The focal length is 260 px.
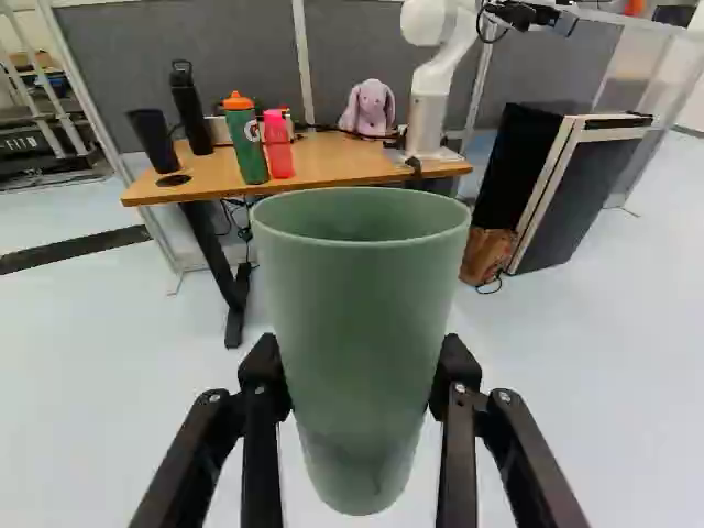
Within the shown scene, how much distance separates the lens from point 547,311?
1.281m

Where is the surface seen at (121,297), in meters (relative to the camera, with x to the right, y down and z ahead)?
(-1.240, 0.117, 1.343)

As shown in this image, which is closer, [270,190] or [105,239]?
[270,190]

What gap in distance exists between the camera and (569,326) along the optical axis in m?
1.214

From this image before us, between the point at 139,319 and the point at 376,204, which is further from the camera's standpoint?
the point at 139,319

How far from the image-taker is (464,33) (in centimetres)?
68.9

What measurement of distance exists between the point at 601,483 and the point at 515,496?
1.084 m

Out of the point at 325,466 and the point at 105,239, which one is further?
the point at 105,239

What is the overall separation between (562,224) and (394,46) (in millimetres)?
1170

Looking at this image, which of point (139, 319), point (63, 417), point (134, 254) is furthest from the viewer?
point (134, 254)

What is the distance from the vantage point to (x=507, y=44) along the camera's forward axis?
3.965 feet

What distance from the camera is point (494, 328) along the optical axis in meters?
1.208

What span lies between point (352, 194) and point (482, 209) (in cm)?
162.3

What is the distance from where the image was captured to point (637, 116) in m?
1.078

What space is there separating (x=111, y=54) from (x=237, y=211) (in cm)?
71.1

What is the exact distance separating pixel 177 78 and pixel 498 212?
1.498 metres

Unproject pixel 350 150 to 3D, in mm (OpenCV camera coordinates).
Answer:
(-40, -462, 969)

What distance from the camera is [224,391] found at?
4.81 inches

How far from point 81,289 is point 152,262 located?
35.1 centimetres

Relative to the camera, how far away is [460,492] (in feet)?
0.272

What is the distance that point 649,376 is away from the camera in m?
1.016

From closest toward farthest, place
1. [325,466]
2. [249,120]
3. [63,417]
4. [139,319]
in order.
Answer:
[325,466], [249,120], [63,417], [139,319]

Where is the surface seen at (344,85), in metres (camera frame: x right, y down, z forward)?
(-0.074, -0.856, 1.176)
